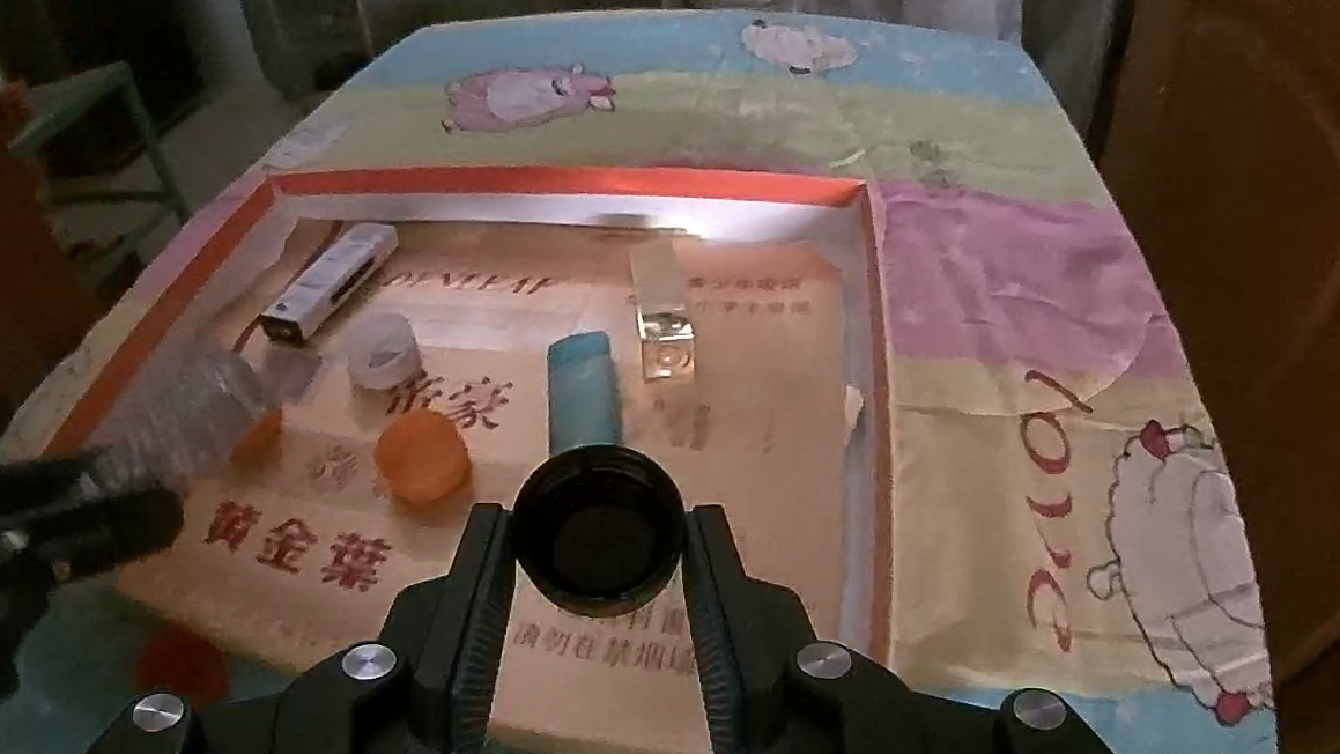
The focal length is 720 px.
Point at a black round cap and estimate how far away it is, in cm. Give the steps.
Position in the image: (600, 520)
Edges: (540, 468), (661, 589)
Size in the image = √((661 - 540)² + (589 - 468)²) = 171 px
Physical size ≈ 3.1 cm
Distance from the camera = focal length × physical size / size in the image = 720 × 3.1 / 171 = 13.1 cm
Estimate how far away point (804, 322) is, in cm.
26.4
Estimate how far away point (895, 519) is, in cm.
16.9
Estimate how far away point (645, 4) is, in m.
1.623
